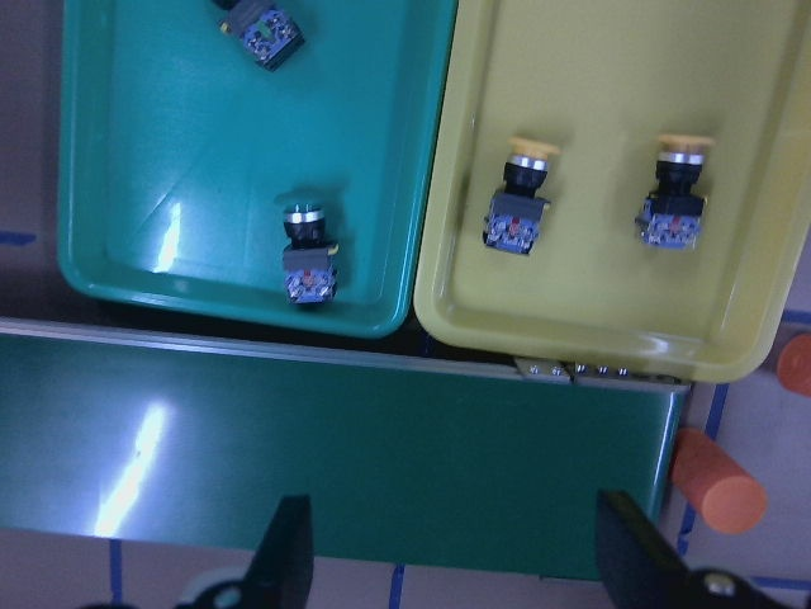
the orange cylinder located at 730,500 left-right relation to gripper: right
